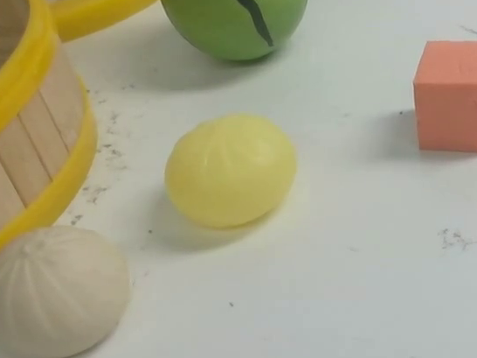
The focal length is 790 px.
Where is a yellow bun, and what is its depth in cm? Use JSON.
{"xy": [231, 168], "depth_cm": 30.5}
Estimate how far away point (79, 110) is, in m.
0.365
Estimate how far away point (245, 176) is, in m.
0.306
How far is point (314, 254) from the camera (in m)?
0.309
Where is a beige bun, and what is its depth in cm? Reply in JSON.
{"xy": [52, 291], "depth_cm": 27.1}
